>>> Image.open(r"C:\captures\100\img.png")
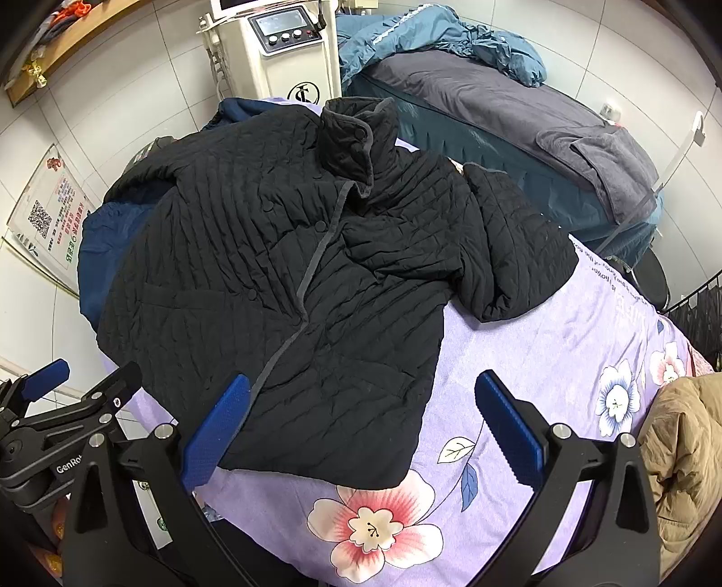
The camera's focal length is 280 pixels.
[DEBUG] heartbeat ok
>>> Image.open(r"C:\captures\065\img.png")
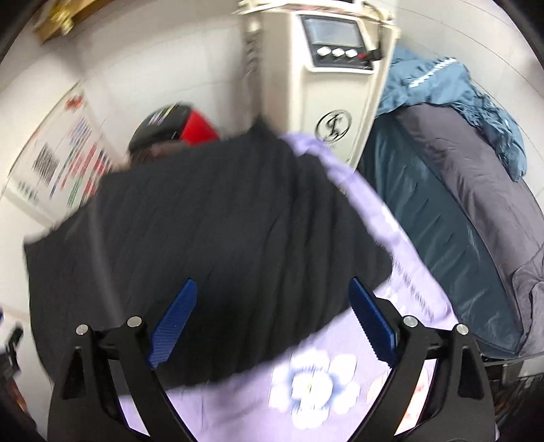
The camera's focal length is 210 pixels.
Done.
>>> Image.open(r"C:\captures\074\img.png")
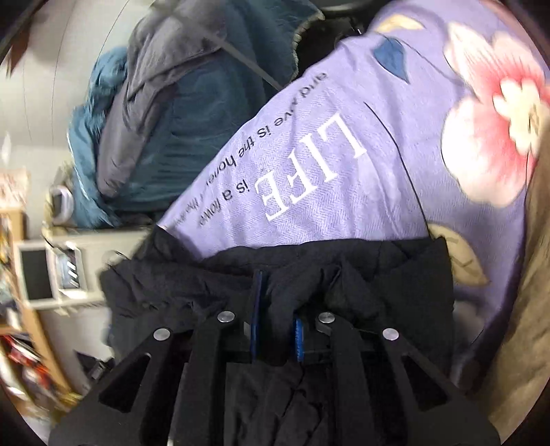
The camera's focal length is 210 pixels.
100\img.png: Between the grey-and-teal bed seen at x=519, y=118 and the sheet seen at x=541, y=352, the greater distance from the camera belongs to the grey-and-teal bed.
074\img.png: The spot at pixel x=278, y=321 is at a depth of 3 in.
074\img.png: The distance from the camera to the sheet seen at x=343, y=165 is 5 in.
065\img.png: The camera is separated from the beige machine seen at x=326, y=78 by 19 in.
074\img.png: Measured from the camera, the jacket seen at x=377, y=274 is 4 in away.
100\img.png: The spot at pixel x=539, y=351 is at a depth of 13 in.
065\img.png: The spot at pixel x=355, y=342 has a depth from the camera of 10 in.
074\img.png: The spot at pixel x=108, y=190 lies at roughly 34 in from the camera.
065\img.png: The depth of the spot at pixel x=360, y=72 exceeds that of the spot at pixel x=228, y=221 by 10 in.
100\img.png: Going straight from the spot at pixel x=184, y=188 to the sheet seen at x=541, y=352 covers 23 in.
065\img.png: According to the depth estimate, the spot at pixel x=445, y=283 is 24 in from the camera.
